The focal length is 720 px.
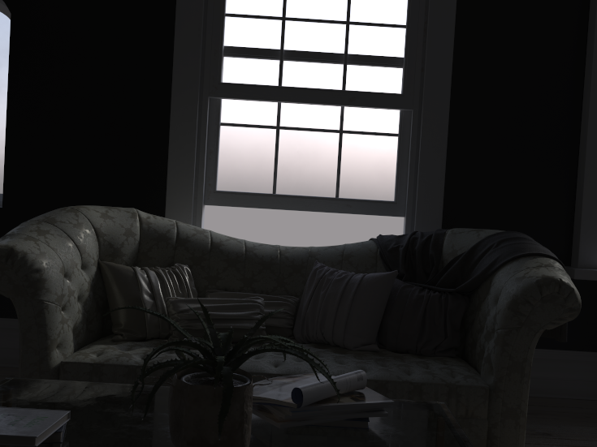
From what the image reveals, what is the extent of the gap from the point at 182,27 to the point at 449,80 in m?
1.80

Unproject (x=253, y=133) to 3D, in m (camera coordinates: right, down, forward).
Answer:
(-0.30, -0.61, 4.91)

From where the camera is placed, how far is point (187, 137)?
4.81 m

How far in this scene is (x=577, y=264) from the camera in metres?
4.77

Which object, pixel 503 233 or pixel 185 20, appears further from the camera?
pixel 185 20

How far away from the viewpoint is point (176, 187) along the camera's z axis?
15.8 feet

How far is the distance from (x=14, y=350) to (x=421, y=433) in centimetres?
377

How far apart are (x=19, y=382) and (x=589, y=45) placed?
4152mm

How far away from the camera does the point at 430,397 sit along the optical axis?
326cm

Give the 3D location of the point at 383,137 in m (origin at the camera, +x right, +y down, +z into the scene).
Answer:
(0.58, -0.58, 4.88)

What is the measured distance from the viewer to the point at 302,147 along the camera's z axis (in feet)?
16.1

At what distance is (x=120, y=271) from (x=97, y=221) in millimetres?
323

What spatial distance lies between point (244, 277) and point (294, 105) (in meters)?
1.33

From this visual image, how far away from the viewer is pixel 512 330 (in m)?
3.25

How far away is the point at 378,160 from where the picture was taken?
489cm

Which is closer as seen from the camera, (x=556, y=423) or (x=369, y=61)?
(x=556, y=423)

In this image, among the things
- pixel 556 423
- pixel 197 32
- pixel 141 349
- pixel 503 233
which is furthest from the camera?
pixel 197 32

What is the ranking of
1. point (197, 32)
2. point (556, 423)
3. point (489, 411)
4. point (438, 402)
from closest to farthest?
point (438, 402), point (489, 411), point (556, 423), point (197, 32)

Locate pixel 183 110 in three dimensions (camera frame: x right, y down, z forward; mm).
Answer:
(-754, -745, 4815)

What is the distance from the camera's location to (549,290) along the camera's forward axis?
126 inches

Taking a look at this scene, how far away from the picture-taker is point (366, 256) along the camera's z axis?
4.27 metres

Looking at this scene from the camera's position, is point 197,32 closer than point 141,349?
No

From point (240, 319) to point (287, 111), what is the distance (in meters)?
1.68
